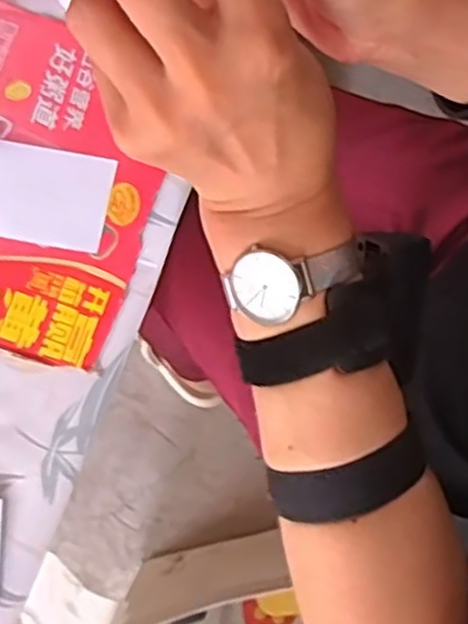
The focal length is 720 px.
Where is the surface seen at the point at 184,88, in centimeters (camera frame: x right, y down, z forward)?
(-1.7, -7.6, 23.7)

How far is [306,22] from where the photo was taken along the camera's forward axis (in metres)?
0.311

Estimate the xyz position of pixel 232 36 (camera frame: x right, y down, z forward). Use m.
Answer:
(-0.001, -0.093, 0.231)

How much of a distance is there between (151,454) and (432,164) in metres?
0.712

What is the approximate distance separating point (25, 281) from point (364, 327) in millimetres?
375

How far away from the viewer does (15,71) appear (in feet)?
1.968

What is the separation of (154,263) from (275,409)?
11.91 inches

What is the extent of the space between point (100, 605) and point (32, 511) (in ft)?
1.186

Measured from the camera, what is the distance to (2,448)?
1.970 ft

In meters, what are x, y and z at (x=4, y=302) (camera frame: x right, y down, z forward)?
(-0.185, -0.012, 0.603)

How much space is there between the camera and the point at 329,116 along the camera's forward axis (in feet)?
0.913

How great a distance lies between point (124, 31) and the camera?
23.6cm

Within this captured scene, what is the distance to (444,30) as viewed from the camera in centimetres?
30.1

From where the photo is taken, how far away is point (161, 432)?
1.131 metres

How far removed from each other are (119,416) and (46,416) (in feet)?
1.727

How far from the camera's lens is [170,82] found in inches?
9.43

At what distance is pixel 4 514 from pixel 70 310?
15.4 centimetres

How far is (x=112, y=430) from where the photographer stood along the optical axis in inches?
44.01
